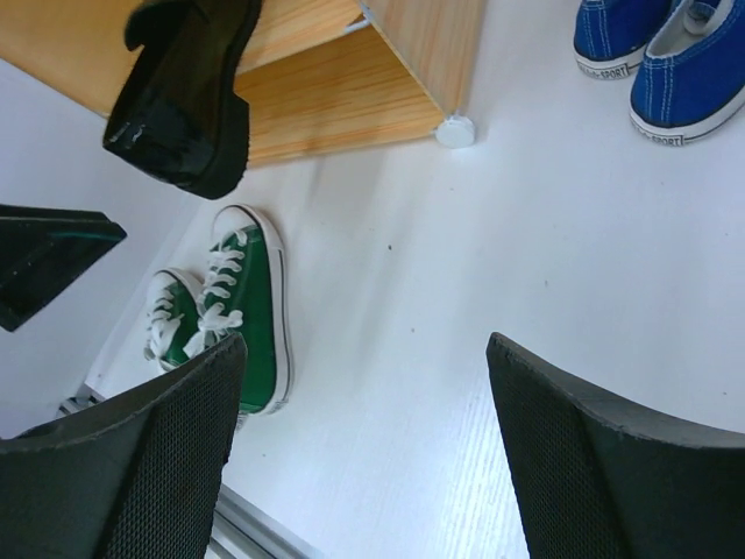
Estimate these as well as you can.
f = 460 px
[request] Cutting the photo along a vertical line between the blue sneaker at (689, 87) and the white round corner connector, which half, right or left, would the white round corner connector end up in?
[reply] Left.
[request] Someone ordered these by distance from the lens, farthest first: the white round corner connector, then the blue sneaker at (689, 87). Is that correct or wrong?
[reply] Correct.
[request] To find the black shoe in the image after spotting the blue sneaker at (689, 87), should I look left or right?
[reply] Left.
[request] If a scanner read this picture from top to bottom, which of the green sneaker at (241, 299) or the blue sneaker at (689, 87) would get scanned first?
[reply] The blue sneaker.
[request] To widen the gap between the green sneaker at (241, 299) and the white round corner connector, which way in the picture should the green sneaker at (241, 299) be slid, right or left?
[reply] Left.
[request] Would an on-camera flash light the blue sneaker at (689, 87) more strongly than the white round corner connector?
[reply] Yes.
